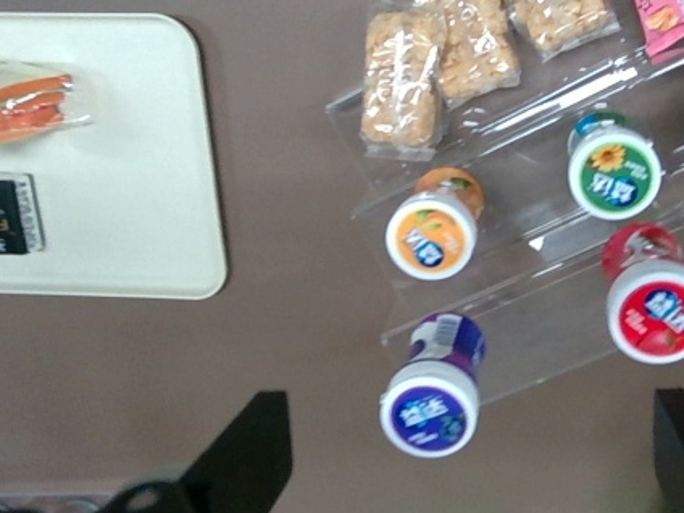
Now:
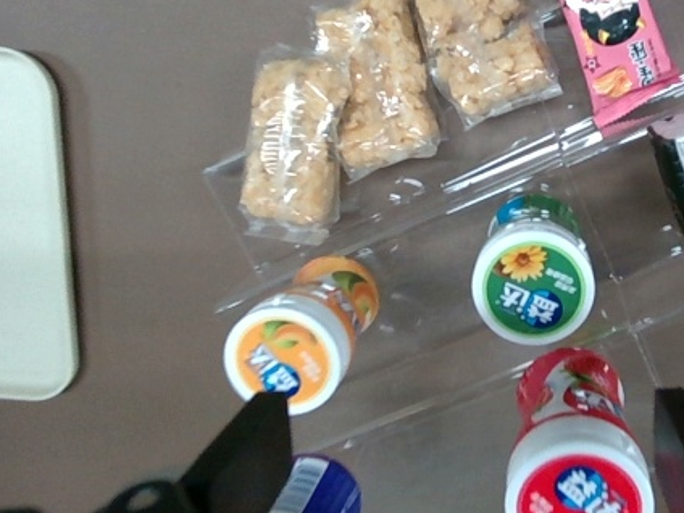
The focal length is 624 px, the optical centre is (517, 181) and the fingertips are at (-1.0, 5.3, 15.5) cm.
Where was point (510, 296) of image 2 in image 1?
[598, 183]
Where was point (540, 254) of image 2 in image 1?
[621, 150]
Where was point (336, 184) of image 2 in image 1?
[438, 112]
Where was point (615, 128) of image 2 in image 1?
[664, 56]
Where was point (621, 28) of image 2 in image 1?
out of view
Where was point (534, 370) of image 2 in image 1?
[614, 240]
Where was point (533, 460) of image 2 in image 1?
[627, 287]
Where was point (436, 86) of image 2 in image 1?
[515, 28]
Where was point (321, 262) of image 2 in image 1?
[437, 172]
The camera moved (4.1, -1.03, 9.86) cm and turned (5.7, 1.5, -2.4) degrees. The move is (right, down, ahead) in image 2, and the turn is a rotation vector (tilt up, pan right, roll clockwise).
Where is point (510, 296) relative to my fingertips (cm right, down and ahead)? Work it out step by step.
In image 1: (598, 183)
Lens distortion: small
Corrected for the turn = (598, 183) rotated by (-5.7, -1.5, 2.4) degrees = (580, 248)
Disparity in x = 580 − 510 = 70 px
Pixels from centre = 580 − 517 = 63 px
Depth = (focal length × move right − pixels from centre × move ahead) ÷ disparity = (624 × 4.1 − 63 × 9.86) ÷ 70 = (2558.4 − 621.18) ÷ 70 = 1937.22 ÷ 70 = 27.7 cm
Right of the camera = (x − centre x) × depth ÷ focal length = (510 − 517) × 27.7 ÷ 624 = -0.3 cm
Down from the camera = (y − centre y) × depth ÷ focal length = (296 − 181) × 27.7 ÷ 624 = 5.1 cm
From the fingertips = (right, down, depth) − fingertips = (-0.3, 5.1, 27.7) − (-1.0, 5.3, 15.5) = (0.7, -0.2, 12.2) cm
Between the fingers? no
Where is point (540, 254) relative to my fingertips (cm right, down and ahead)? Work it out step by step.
In image 1: (621, 150)
Lens distortion: small
Corrected for the turn = (621, 150) rotated by (-5.7, -1.5, 2.4) degrees = (604, 216)
Disparity in x = 604 − 540 = 64 px
Pixels from centre = 604 − 517 = 87 px
Depth = (focal length × move right − pixels from centre × move ahead) ÷ disparity = (624 × 4.1 − 87 × 9.86) ÷ 64 = (2558.4 − 857.82) ÷ 64 = 1700.58 ÷ 64 = 26.6 cm
Right of the camera = (x − centre x) × depth ÷ focal length = (540 − 517) × 26.6 ÷ 624 = 1.0 cm
Down from the camera = (y − centre y) × depth ÷ focal length = (254 − 181) × 26.6 ÷ 624 = 3.1 cm
From the fingertips = (right, down, depth) − fingertips = (1.0, 3.1, 26.6) − (-1.0, 5.3, 15.5) = (2.0, -2.2, 11.1) cm
Between the fingers? no
